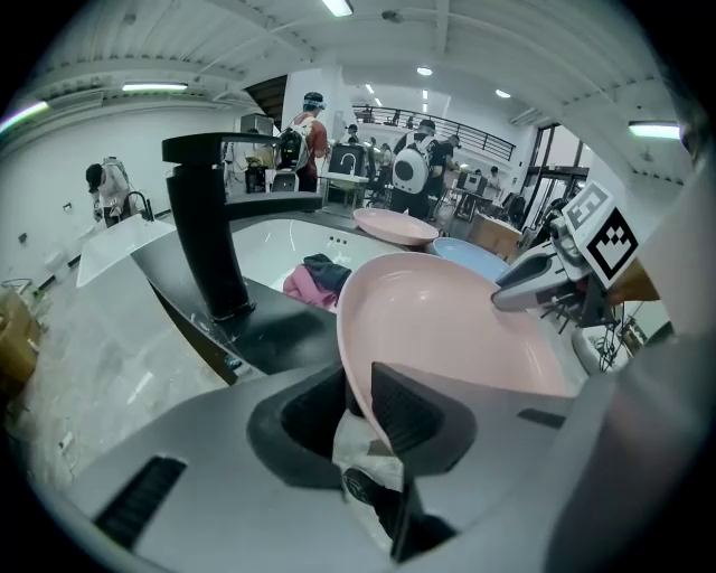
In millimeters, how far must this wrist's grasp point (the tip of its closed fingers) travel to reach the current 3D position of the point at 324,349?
65

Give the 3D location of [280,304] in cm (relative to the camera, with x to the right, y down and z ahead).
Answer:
(-9.4, 2.8, 19.7)

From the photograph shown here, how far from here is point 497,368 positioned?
5.43 inches

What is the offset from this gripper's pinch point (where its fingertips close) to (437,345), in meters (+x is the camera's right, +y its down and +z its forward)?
(0.074, 0.010, 0.044)

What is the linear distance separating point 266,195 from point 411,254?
0.555ft

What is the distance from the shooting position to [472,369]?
5.55 inches

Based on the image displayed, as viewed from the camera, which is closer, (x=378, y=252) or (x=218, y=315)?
(x=218, y=315)

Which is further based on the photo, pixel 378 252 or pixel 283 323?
pixel 378 252

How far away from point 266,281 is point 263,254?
86mm

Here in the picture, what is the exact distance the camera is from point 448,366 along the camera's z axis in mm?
143

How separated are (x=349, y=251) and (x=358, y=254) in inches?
1.10

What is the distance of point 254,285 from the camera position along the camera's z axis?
213 mm

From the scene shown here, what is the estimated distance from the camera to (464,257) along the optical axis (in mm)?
396

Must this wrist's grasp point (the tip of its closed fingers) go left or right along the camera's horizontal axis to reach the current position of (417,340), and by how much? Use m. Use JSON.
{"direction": "right", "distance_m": 0.052}

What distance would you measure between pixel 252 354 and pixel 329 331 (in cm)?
8.2

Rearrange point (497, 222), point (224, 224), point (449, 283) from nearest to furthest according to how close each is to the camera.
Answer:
point (224, 224)
point (449, 283)
point (497, 222)

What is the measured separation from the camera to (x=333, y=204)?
2.744 meters

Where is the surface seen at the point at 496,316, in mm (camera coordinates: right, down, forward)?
(167, 41, 165)

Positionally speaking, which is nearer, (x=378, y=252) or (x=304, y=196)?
(x=304, y=196)

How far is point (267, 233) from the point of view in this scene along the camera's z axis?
45.4 cm

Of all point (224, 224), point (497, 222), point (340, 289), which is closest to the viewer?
point (224, 224)

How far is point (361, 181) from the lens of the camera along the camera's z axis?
2231 millimetres

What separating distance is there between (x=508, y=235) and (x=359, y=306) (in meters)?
2.629

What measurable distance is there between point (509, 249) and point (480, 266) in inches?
90.69

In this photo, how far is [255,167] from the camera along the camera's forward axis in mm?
2359

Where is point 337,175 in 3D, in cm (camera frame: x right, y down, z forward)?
(-28.7, -164.5, 232.3)
